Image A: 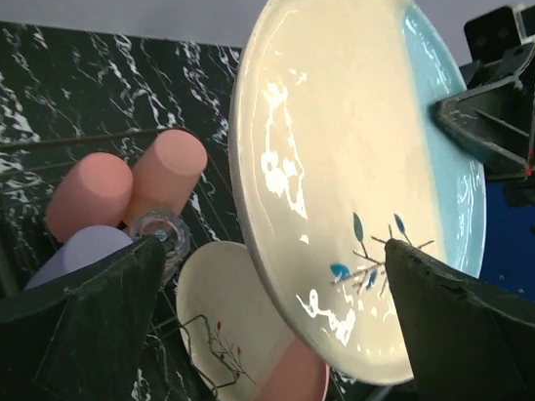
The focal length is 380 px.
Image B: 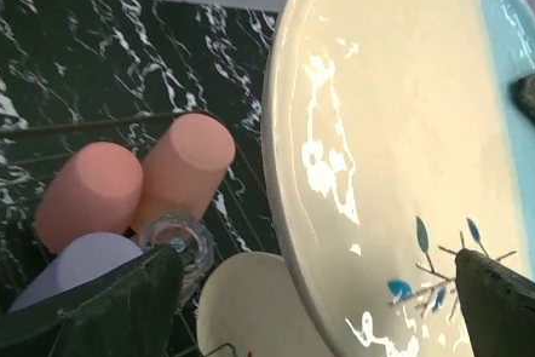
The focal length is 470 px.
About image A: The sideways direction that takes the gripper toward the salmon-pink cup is left.
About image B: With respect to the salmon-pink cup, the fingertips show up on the right side of the frame.
